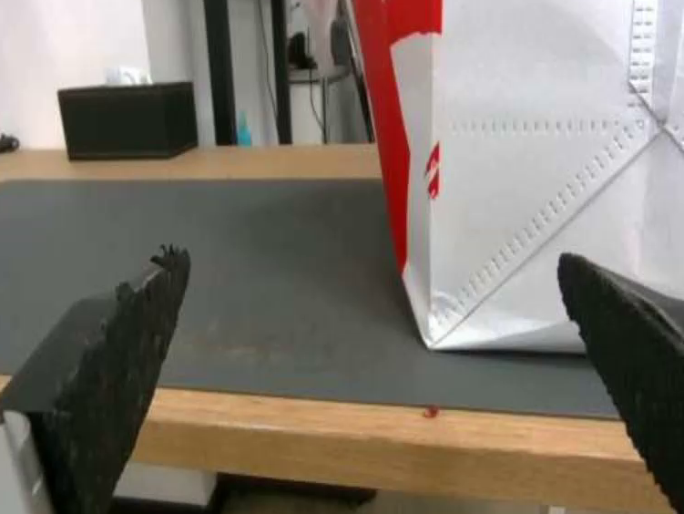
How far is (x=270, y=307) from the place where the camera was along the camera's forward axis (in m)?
0.33

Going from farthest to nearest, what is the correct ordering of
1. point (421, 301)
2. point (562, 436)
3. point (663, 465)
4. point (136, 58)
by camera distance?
1. point (136, 58)
2. point (421, 301)
3. point (562, 436)
4. point (663, 465)

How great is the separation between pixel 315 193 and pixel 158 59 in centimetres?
55.5

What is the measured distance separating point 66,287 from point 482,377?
13.34 inches

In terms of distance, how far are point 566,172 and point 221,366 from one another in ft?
0.69

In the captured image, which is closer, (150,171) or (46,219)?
(46,219)

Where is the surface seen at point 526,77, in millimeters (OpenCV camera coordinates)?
(93, -68, 223)

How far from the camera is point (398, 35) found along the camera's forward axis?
25.0cm

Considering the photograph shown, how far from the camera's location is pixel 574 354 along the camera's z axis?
0.26 metres

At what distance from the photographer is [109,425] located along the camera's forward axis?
0.08m

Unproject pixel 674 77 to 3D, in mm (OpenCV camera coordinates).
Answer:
(155, -63, 206)

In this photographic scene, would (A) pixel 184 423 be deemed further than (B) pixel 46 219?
No

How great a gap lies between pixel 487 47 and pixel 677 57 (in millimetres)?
84

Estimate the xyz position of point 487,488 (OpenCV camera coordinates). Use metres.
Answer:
(0.073, 0.086, 0.219)

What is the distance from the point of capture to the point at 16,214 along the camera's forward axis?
548 millimetres

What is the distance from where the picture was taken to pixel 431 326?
0.27 m

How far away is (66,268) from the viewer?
1.341 ft

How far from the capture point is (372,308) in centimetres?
32.1

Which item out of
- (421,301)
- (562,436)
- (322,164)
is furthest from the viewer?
(322,164)

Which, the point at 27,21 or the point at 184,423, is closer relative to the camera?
the point at 184,423

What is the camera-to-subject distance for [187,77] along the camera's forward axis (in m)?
1.04

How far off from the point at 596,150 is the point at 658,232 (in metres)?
0.04

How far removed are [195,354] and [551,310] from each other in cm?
21.6
